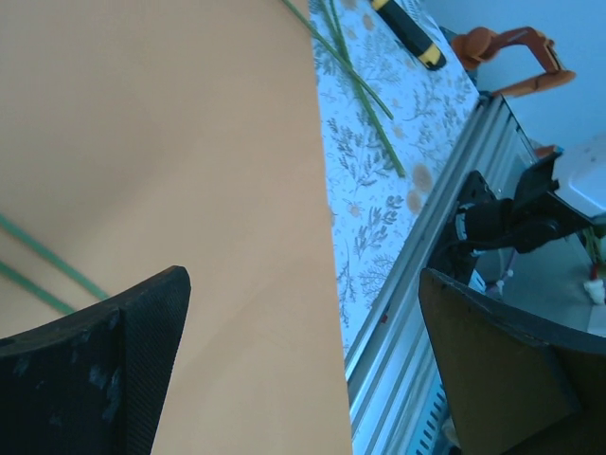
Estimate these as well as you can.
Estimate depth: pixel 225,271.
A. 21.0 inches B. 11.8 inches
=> B
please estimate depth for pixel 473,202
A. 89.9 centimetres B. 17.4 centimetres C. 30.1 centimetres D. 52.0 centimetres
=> D
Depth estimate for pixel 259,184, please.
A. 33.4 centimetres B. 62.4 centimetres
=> A
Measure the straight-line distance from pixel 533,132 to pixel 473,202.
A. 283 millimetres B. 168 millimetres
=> A
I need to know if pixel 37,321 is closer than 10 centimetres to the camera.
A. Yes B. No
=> B
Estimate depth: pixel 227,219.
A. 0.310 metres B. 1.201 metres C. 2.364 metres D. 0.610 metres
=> A
